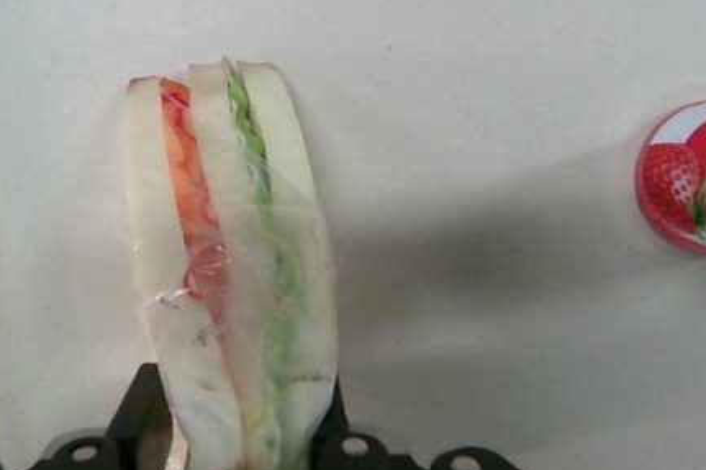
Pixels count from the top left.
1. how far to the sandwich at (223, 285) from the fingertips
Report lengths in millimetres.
42 mm.
